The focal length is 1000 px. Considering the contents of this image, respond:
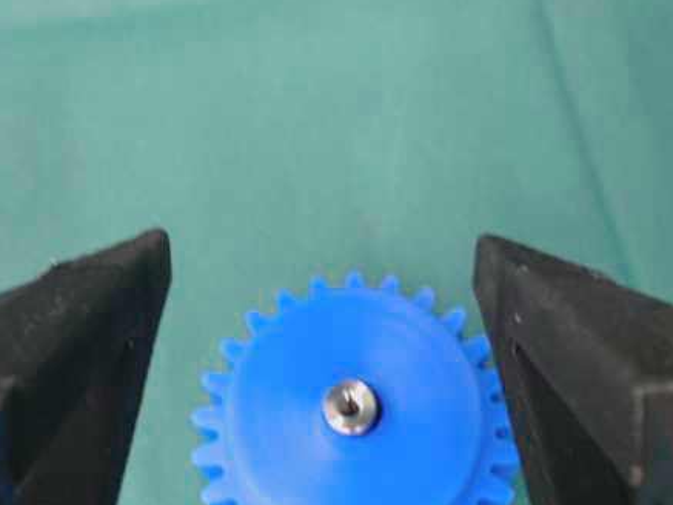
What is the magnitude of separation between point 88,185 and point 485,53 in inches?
5.17

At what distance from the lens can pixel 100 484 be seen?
12.7 cm

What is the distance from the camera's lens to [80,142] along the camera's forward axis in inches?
12.24

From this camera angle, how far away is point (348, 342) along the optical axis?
234 mm

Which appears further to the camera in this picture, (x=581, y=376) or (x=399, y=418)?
(x=399, y=418)

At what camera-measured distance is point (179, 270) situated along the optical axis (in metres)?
0.291

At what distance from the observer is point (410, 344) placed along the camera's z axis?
23.3 centimetres

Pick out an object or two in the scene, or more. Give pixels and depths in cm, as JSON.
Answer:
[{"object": "gear", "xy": [301, 453], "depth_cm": 22.3}, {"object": "shaft", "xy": [351, 407], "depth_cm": 22.4}]

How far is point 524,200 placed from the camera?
29.6 centimetres

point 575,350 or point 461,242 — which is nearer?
point 575,350

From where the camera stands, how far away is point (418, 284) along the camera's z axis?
0.286m

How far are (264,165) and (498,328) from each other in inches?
6.48

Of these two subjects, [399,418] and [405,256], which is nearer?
[399,418]

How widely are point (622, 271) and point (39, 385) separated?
215mm

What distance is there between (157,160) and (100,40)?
5.1 centimetres

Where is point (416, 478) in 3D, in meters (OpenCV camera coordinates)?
(0.017, 0.049, 0.220)

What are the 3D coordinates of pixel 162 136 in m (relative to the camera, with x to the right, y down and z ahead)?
(-0.054, -0.036, 0.310)

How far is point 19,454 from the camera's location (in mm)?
97
